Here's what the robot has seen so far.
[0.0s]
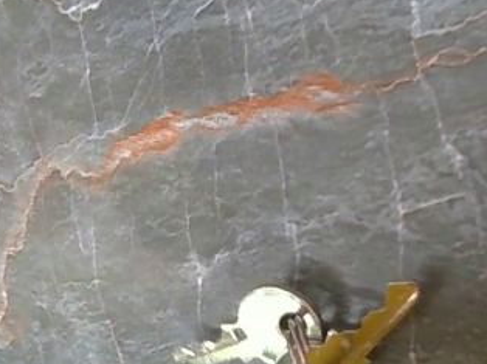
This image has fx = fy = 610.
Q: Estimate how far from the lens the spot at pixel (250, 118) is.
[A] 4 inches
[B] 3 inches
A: A
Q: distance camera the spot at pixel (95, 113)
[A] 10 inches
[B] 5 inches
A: B
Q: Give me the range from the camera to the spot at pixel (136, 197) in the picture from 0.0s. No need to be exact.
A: 5 inches
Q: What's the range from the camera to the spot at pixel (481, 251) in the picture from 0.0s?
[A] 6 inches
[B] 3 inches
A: B
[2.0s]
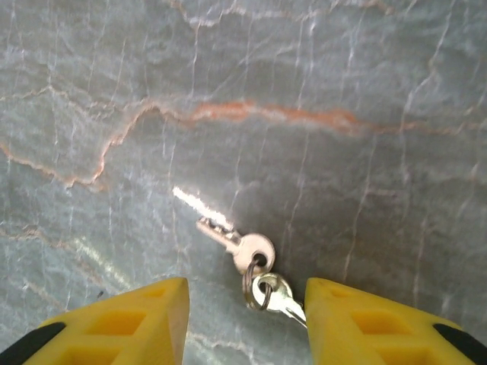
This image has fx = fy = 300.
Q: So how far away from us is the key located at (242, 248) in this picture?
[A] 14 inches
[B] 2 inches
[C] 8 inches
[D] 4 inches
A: D
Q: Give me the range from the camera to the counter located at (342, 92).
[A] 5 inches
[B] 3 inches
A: B
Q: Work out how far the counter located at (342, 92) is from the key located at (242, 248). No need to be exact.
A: 2 inches
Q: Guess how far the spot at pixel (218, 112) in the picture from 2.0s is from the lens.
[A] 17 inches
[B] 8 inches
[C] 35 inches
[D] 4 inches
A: D
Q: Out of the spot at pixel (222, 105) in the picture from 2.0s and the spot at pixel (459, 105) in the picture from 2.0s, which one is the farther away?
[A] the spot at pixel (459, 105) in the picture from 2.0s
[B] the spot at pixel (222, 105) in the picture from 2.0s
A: B
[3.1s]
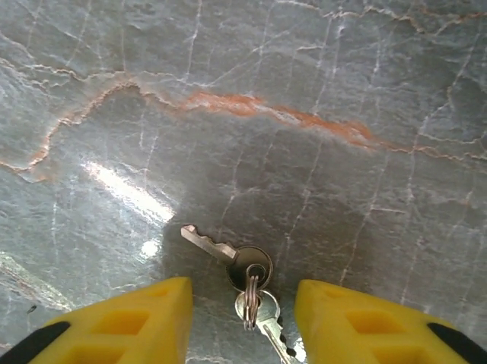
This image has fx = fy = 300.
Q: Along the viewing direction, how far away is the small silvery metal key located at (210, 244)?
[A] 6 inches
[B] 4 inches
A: B
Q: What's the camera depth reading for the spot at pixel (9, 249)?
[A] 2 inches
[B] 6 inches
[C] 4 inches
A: C
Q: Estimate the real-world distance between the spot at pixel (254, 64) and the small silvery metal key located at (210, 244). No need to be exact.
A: 2 inches
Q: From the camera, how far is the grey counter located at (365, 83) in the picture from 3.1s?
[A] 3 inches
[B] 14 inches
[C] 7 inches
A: A
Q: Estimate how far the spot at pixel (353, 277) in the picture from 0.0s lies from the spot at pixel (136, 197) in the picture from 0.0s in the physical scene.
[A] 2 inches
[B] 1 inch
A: A
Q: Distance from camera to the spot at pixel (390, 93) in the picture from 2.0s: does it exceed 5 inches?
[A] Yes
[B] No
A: B
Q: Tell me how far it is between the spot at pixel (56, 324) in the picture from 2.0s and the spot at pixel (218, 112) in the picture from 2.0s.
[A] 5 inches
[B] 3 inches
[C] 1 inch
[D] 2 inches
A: B
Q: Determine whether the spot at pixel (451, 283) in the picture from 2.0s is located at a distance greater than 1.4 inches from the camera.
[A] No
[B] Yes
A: B
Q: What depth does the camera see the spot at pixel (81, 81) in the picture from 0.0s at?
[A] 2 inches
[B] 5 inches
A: B
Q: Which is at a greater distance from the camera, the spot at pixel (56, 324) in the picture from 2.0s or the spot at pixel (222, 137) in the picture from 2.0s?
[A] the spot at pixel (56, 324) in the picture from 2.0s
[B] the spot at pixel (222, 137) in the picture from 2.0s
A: B
